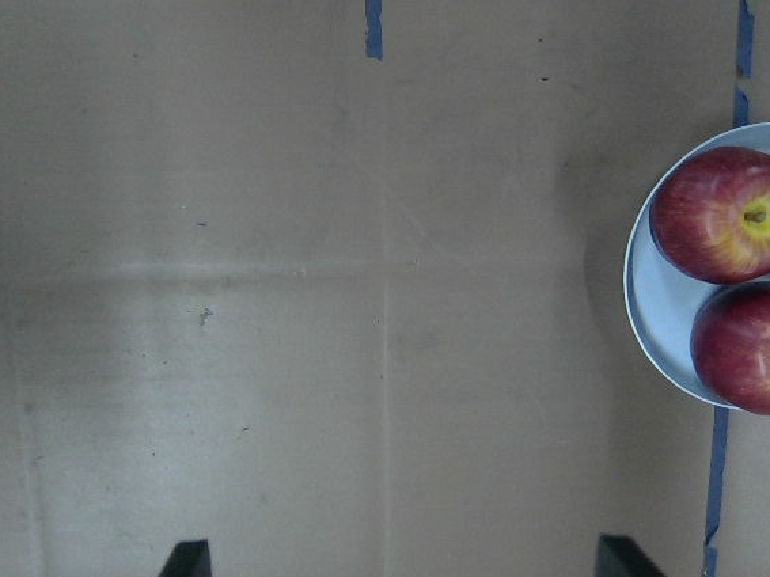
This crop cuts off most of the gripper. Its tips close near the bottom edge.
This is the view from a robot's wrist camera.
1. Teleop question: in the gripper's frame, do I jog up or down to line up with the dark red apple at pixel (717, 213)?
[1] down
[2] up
2
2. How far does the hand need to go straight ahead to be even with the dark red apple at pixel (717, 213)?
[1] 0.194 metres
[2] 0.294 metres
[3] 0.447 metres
1
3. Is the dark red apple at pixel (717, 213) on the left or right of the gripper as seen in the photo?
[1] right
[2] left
1
